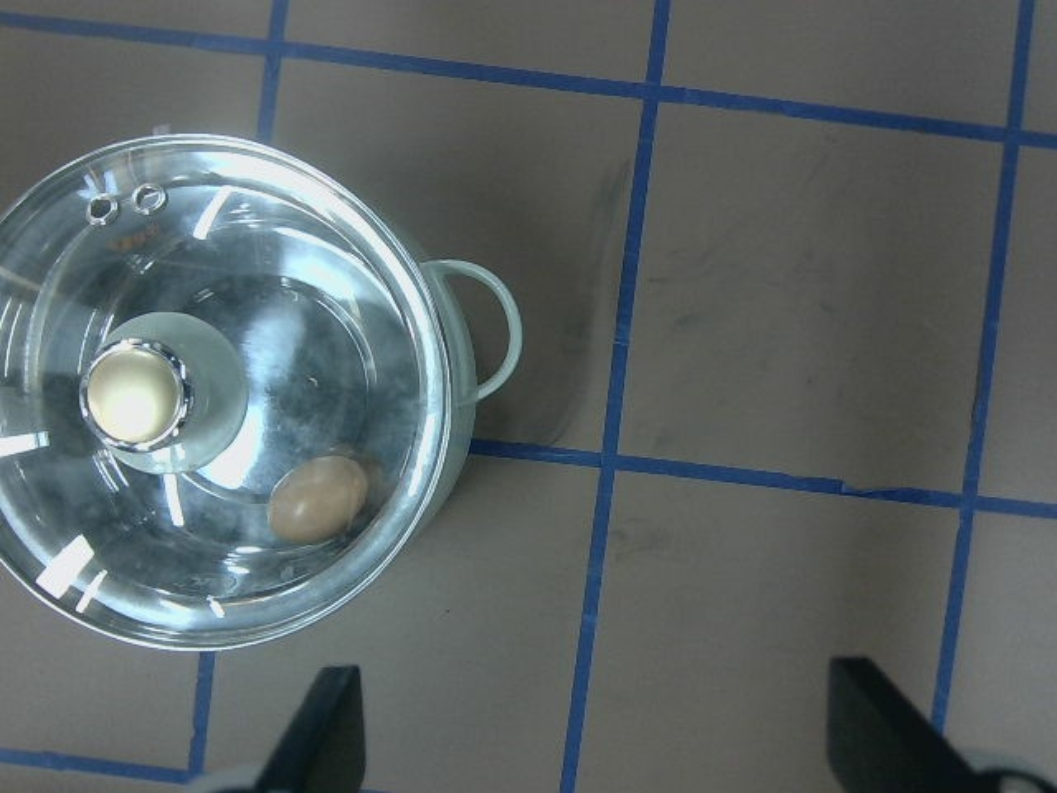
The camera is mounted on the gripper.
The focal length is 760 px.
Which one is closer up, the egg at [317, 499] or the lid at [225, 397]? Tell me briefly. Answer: That would be the lid.
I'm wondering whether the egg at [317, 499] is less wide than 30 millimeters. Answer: nope
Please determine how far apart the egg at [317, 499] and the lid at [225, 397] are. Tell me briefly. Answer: My estimate is 101 millimeters.
